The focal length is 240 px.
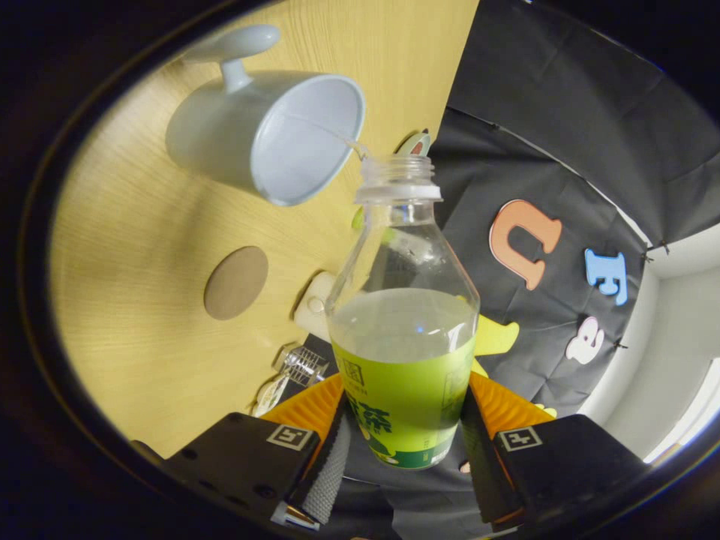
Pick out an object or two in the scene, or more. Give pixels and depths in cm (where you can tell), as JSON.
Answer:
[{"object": "round brown coaster", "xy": [236, 282], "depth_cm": 32.0}, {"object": "pale blue cup", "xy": [269, 135]}, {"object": "wooden table", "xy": [134, 247]}, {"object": "clear plastic bottle", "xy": [405, 300]}]

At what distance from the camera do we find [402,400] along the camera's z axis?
8.4 centimetres

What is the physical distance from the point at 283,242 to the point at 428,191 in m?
0.340

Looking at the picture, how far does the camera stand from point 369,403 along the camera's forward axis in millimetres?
93

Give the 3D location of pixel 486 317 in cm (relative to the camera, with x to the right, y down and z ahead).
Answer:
(42.0, 18.7, 72.1)

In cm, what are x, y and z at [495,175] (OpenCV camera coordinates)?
(45.9, -39.7, 69.6)

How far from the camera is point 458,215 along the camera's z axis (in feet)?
2.359

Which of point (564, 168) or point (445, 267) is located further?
point (564, 168)

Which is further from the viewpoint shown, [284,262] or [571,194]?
[571,194]

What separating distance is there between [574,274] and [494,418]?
3.292ft

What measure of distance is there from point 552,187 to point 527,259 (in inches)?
15.15

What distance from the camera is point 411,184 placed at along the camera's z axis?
8.8 cm

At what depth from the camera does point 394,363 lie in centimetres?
7.9

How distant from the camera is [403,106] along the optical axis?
0.406 meters

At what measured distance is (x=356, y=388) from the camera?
0.311 feet

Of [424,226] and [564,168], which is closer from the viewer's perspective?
[424,226]

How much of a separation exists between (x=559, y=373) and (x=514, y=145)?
1139 mm

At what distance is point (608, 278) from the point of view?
664 millimetres
